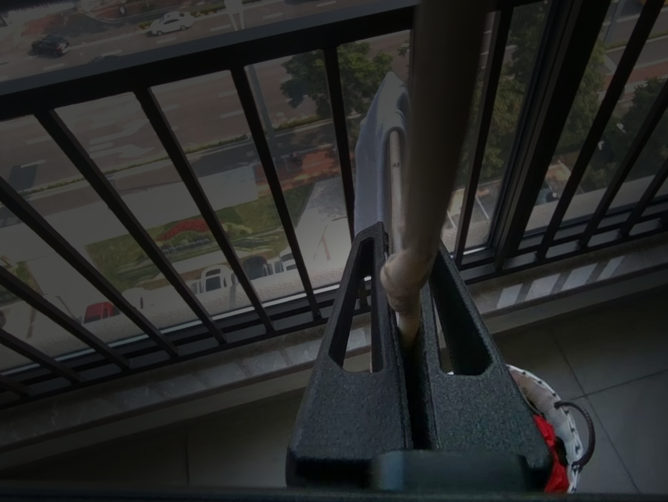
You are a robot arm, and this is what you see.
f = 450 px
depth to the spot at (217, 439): 1.175 m
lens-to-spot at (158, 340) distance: 0.960 m
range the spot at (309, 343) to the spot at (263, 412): 0.290 m
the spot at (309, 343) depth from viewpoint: 1.041 m
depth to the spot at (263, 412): 1.194 m
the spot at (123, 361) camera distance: 0.987 m
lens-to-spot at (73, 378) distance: 0.988 m
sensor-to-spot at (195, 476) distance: 1.145 m
